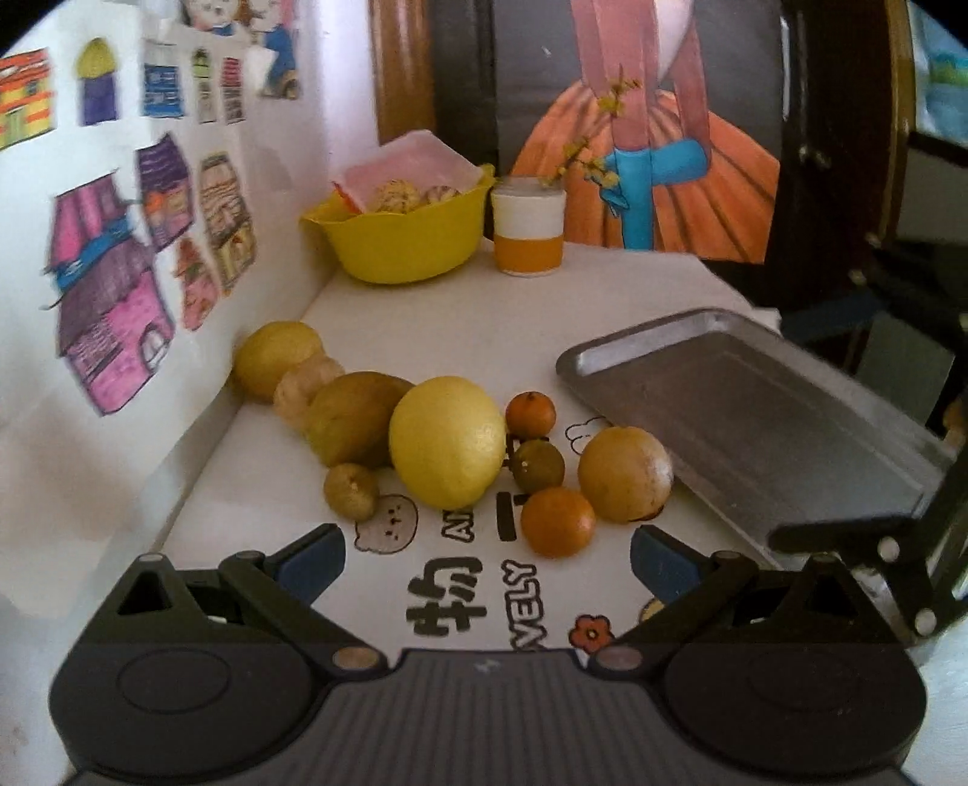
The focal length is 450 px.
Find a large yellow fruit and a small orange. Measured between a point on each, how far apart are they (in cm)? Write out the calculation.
Large yellow fruit: pixel (448, 446), depth ≈ 19.6 cm
Small orange: pixel (556, 517), depth ≈ 18.8 cm
Difference in the image plane ≈ 5.5 cm
Depth difference = 19.6 − 18.8 = 0.8 cm
Straight-line distance = √(difference in the image plane² + depth difference²) = √(5.5² + 0.8²) = 5.6 cm
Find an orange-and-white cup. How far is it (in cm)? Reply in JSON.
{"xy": [529, 208], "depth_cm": 43.0}
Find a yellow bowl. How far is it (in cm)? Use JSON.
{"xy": [421, 243], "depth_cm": 41.8}
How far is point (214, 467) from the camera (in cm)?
24.7
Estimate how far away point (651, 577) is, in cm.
12.1
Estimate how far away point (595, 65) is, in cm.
59.3
